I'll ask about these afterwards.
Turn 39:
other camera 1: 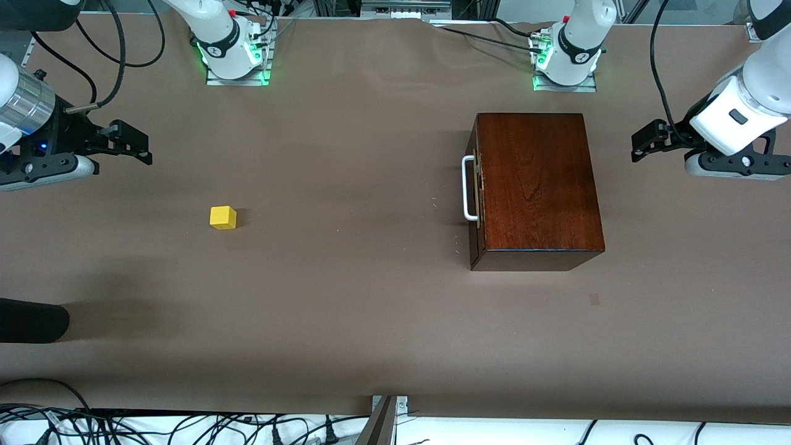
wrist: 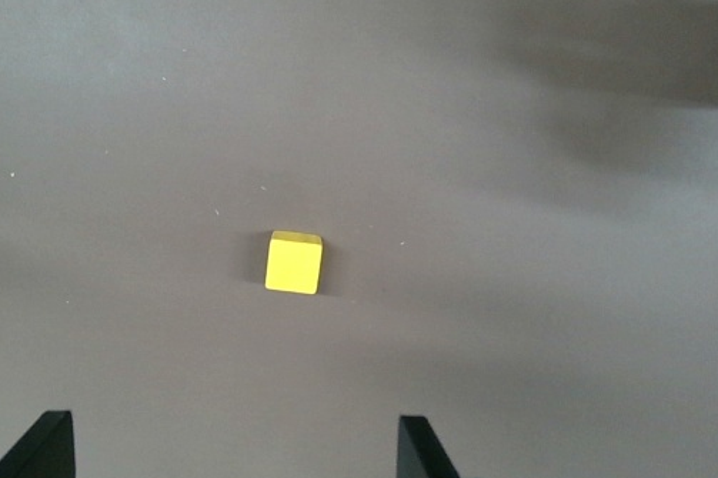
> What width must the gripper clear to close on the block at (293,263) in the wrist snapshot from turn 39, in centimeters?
5.4
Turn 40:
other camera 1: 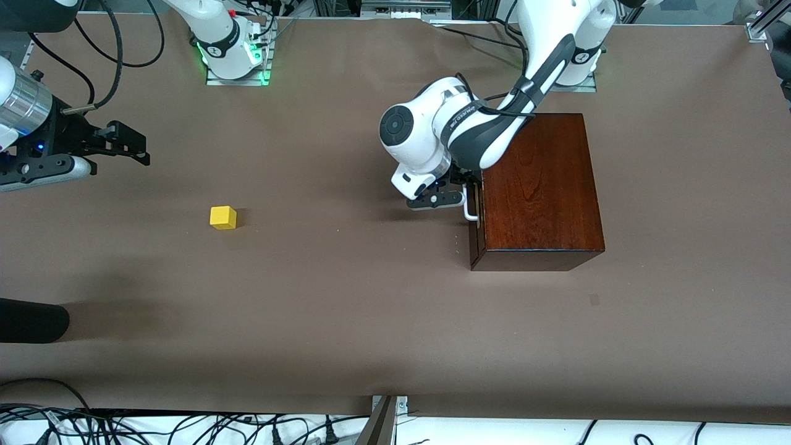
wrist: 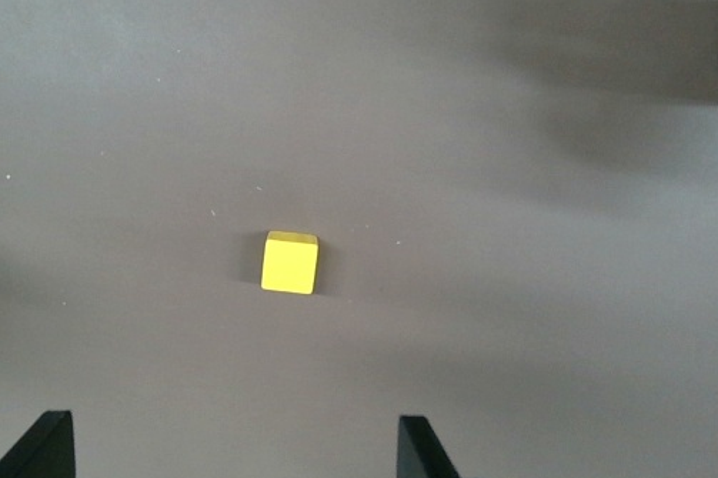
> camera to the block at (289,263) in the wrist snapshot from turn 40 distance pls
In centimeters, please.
52.7
